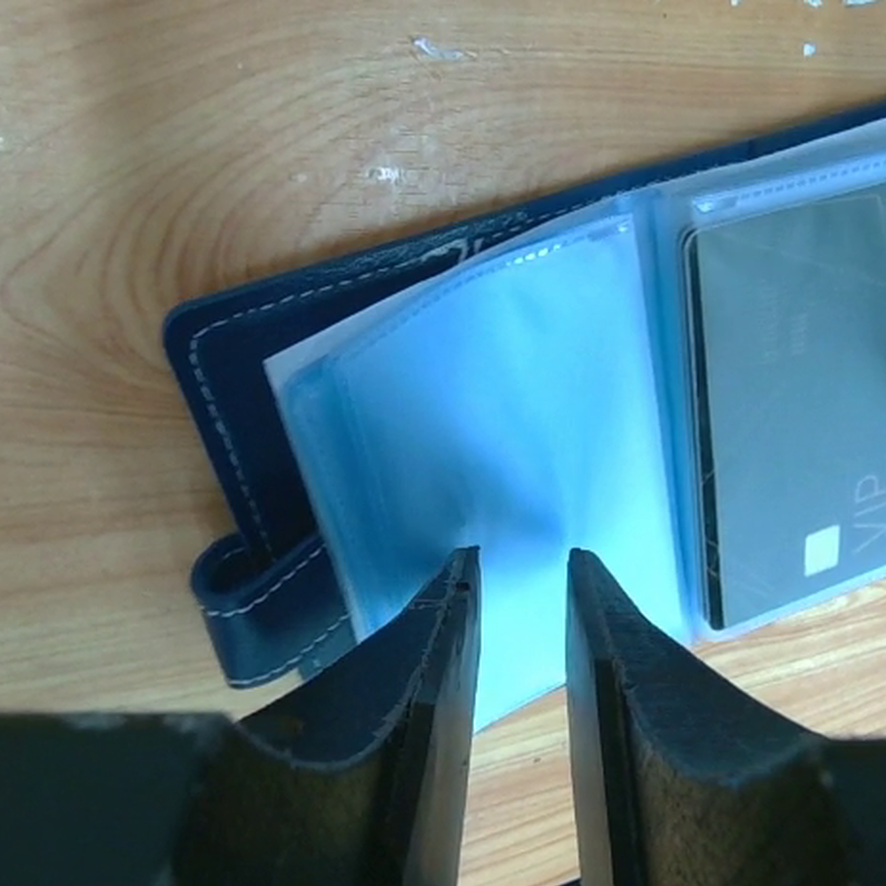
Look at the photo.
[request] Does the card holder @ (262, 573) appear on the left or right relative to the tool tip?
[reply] left
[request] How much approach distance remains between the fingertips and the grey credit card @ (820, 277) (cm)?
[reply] 3.6 centimeters
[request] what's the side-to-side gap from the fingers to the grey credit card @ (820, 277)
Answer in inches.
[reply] right by 2.1 inches
